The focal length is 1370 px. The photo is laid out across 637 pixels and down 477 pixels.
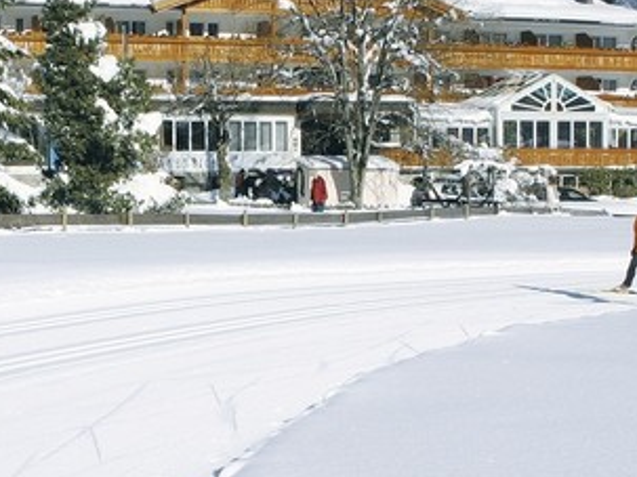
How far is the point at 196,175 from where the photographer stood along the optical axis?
173 feet

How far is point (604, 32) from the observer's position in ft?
236

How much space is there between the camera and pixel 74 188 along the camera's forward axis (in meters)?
37.3

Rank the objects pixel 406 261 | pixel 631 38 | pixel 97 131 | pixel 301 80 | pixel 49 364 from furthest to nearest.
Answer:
pixel 631 38 > pixel 301 80 > pixel 97 131 > pixel 406 261 > pixel 49 364

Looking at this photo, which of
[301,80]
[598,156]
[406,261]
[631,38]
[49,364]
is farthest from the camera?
[631,38]

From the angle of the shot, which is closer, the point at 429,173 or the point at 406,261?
the point at 406,261

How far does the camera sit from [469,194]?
49862mm

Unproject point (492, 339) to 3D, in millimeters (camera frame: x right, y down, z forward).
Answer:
(2122, 1234, 17175)

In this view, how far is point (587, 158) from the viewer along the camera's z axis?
195 ft

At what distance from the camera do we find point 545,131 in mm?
60734

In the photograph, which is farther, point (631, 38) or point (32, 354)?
point (631, 38)

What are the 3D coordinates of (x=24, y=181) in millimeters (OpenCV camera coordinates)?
(-8809, -1701, 40568)

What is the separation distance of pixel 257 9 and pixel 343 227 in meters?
19.5

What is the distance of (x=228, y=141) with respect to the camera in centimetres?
5406

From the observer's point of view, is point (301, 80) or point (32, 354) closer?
point (32, 354)

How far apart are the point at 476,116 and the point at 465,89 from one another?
109 inches

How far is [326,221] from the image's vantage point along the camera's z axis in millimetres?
39952

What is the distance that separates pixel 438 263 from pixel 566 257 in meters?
3.46

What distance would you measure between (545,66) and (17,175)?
31.6 meters

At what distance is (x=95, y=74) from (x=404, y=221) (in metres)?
10.5

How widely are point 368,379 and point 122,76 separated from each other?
26.1m

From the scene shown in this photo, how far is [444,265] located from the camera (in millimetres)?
28013

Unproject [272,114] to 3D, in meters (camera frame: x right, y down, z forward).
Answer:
(-1.86, -4.99, 55.28)
